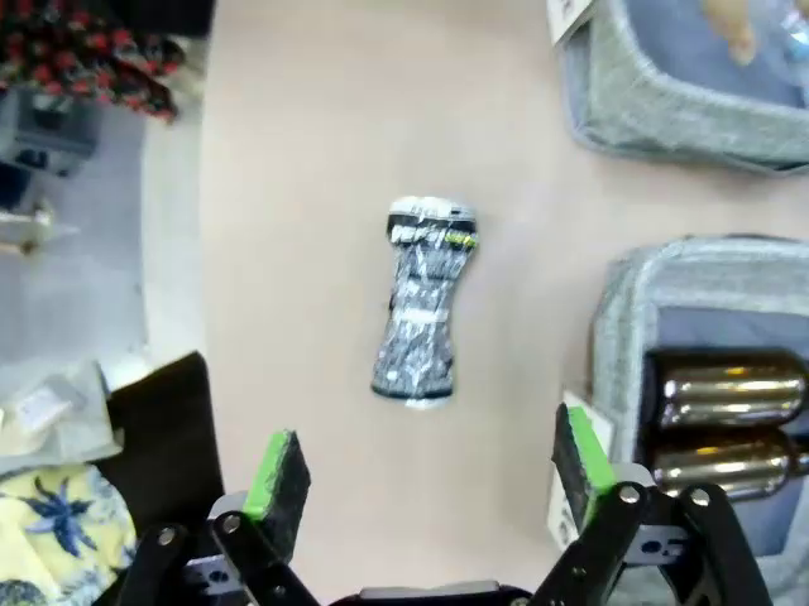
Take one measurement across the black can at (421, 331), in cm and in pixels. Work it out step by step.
True size ≈ 12.8 cm
Edge pixels: (414, 408), (436, 197)
Size in the image = √((436 − 414)² + (408 − 197)²) = 212 px
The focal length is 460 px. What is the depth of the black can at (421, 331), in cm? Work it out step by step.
Distance = focal length × true size ÷ size in the image = 460 × 12.8 ÷ 212 = 27.8 cm
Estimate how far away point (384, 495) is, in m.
0.346
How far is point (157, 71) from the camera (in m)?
1.122
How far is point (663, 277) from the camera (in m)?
0.266
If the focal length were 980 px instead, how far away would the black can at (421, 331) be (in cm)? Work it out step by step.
Distance = focal length × true size ÷ size in the image = 980 × 12.8 ÷ 212 = 59.2 cm
